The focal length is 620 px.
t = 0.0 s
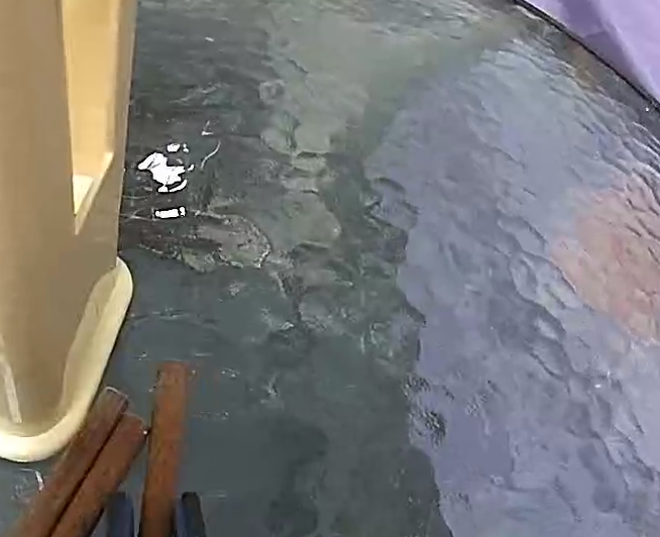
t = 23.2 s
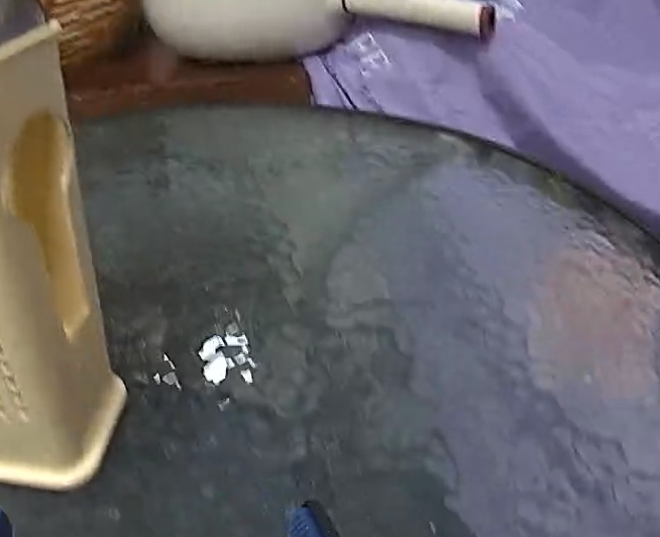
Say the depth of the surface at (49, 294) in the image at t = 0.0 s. 3.8 inches
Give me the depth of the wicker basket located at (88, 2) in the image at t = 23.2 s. 27.8 inches
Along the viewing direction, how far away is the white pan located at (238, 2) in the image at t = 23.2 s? 26.5 inches
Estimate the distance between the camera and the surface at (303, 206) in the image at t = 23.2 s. 16.2 inches
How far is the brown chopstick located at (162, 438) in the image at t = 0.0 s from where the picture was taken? 5.0 inches
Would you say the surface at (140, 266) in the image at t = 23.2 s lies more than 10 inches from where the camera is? Yes
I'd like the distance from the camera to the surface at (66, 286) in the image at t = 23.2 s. 7.6 inches
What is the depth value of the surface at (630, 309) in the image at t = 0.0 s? 8.7 inches
